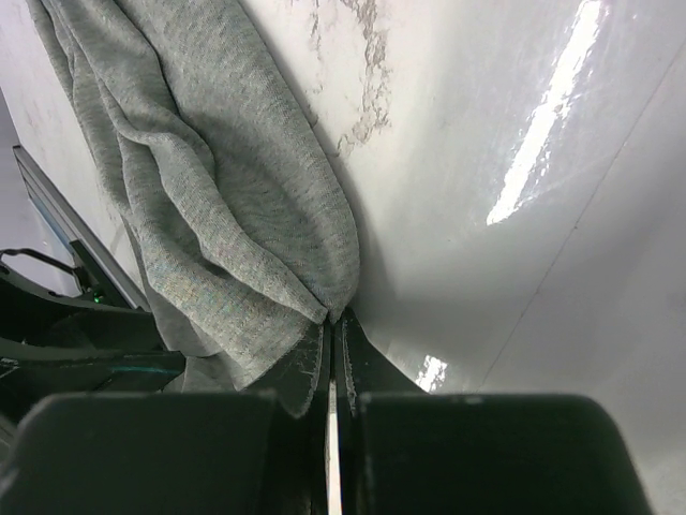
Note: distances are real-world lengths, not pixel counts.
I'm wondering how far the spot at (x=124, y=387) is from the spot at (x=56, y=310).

8.2 centimetres

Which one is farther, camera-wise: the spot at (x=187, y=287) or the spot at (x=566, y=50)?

the spot at (x=187, y=287)

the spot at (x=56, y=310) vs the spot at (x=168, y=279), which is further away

the spot at (x=56, y=310)

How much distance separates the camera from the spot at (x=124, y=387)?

23.9 centimetres

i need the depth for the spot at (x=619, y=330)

8.6 centimetres

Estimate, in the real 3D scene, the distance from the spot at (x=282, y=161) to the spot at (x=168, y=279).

7.7 centimetres

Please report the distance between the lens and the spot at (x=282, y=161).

13.5 centimetres

